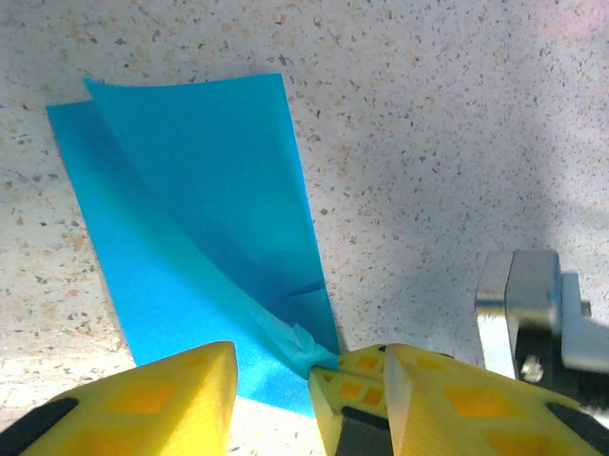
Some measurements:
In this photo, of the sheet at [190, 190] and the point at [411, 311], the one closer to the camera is the sheet at [190, 190].
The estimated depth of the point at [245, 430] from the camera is 0.184 metres.
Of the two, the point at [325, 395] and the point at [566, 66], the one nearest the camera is the point at [325, 395].
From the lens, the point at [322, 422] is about 0.172 metres away.
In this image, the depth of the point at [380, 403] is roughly 0.160 metres.
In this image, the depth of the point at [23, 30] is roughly 0.127 metres.
